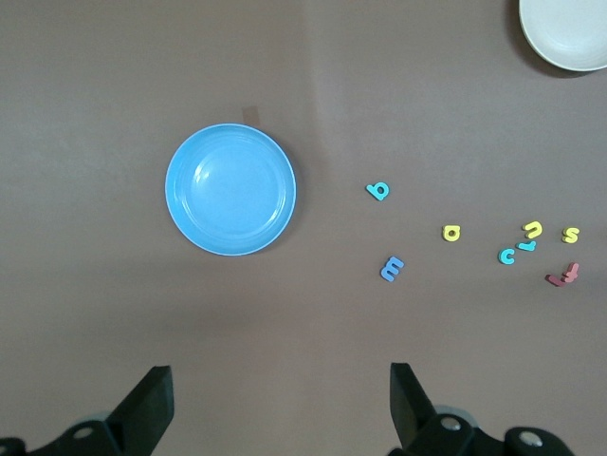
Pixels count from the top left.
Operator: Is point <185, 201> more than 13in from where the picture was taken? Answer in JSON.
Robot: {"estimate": true}
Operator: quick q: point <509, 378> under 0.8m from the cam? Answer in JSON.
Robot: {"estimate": true}
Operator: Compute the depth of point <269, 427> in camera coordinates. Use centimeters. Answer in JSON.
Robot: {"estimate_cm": 63.0}
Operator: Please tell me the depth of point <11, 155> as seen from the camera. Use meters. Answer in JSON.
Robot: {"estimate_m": 0.574}
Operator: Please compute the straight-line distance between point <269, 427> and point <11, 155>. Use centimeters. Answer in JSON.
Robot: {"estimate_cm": 61.2}
